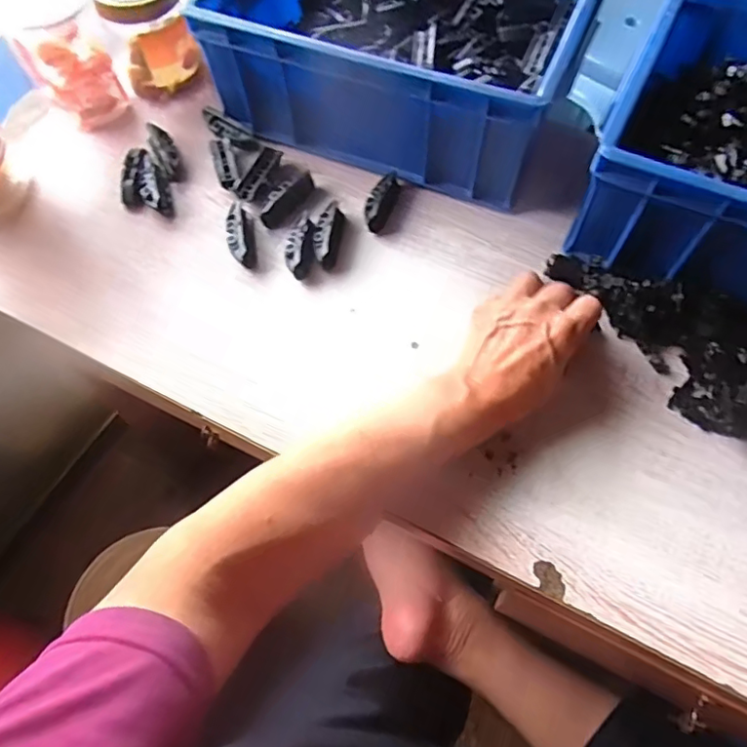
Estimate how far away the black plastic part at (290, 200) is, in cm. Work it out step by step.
Endpoints: (310, 173), (262, 223)
Real size ≈ 6.7 cm
Apparent size = √((310 - 262)² + (223 - 173)²) = 69 px
Focal length ≈ 560 px
Distance = focal length × real size / apparent size = 560 × 6.7 / 69 = 54.4 cm
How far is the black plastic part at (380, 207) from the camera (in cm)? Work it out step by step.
Endpoints: (395, 173), (368, 229)
Real size ≈ 6.1 cm
Apparent size = √((395 - 368)² + (229 - 173)²) = 62 px
Distance = focal length × real size / apparent size = 560 × 6.1 / 62 = 55.1 cm
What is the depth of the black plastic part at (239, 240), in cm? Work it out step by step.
Endpoints: (237, 201), (245, 268)
Real size ≈ 6.3 cm
Apparent size = √((245 - 237)² + (268 - 201)²) = 67 px
Distance = focal length × real size / apparent size = 560 × 6.3 / 67 = 52.7 cm
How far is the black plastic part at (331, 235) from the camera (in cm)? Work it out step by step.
Endpoints: (335, 200), (322, 268)
Real size ≈ 6.5 cm
Apparent size = √((335 - 322)² + (268 - 200)²) = 69 px
Distance = focal length × real size / apparent size = 560 × 6.5 / 69 = 52.8 cm
